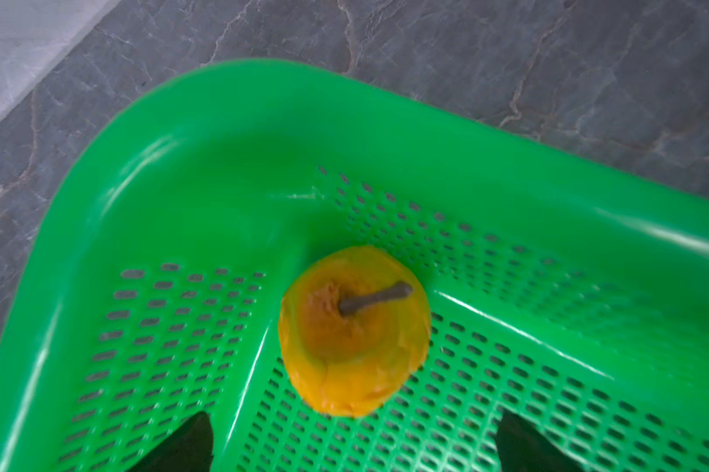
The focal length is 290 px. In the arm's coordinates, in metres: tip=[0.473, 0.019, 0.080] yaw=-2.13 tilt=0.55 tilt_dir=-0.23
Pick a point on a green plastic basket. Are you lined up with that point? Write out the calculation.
Green plastic basket: pixel (654, 390)
Where the gripper would land: (369, 408)
Gap right in the image ≈ 0.121 m
Gap up in the image ≈ -0.002 m
Image right, in the arm's axes = (cos(yaw), sin(yaw)) = (cos(-2.13), sin(-2.13)) = (-0.531, -0.848)
Image up, in the arm's axes = (-sin(yaw), cos(yaw)) = (0.848, -0.531)
Move = gap right · image right + gap up · image up = 0.121 · (-0.531, -0.848) + (-0.002) · (0.848, -0.531) = (-0.066, -0.102) m
Target = tip + move = (0.473, 0.019) + (-0.066, -0.102) = (0.407, -0.083) m
Length of the move = √((-0.066)² + (-0.102)²) = 0.121 m
Lined up (within 0.02 m)? 0.121 ≥ 0.02, so no
